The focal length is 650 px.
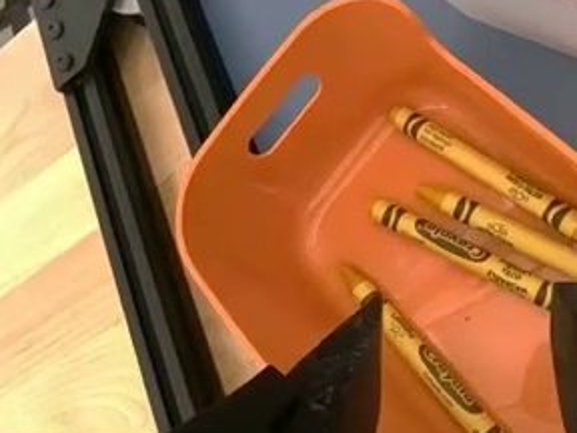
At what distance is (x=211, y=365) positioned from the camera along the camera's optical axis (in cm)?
26.6

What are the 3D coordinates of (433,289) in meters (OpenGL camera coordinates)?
(0.051, -0.026, -0.224)

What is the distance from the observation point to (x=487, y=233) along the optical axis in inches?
8.36

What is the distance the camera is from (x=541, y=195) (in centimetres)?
20.2

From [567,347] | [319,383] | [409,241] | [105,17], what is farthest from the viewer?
[105,17]

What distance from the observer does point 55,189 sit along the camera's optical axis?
0.35 meters

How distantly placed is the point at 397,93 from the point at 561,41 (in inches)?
2.38

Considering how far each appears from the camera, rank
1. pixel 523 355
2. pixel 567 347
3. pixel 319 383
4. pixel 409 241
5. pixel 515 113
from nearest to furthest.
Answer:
pixel 319 383 → pixel 567 347 → pixel 515 113 → pixel 523 355 → pixel 409 241

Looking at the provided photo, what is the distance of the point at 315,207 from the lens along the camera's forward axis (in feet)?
0.82

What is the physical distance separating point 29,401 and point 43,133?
0.443ft

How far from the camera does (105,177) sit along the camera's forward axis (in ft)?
1.00

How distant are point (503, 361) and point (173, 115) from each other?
184mm

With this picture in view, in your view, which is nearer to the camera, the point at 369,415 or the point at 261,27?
the point at 369,415

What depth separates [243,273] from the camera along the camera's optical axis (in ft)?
0.73

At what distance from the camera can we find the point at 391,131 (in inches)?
9.53

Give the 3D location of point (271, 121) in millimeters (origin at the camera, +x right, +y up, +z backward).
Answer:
(-6, 37, -254)

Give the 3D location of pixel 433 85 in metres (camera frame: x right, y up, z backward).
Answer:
(0.051, 0.046, -0.224)

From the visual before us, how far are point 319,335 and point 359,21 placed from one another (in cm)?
10.3

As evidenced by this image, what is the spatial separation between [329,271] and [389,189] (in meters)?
0.04

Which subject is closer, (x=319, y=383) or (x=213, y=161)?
(x=319, y=383)

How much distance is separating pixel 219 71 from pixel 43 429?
7.34 inches

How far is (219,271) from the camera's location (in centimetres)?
21.6

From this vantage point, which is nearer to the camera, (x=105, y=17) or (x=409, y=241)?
(x=409, y=241)
